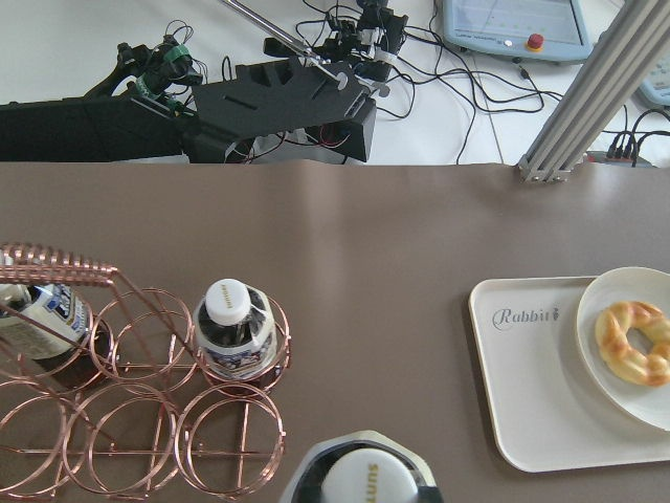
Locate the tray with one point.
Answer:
(534, 387)
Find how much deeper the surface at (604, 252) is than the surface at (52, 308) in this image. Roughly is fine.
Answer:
27 cm
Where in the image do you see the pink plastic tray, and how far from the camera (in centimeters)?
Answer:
pink plastic tray not found
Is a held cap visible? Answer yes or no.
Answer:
yes
